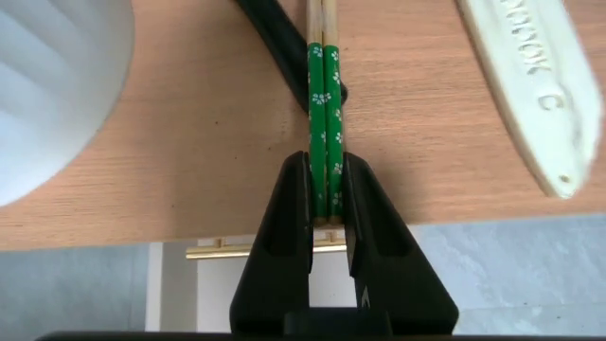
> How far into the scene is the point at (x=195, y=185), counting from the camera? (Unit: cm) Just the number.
16.6
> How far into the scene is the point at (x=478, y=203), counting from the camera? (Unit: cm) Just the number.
16.5
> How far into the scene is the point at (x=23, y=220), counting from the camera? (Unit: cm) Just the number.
16.0
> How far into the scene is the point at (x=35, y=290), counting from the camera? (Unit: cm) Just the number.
92.0
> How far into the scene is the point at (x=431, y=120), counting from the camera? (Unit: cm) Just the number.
17.3
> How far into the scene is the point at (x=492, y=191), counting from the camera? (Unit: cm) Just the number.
16.7
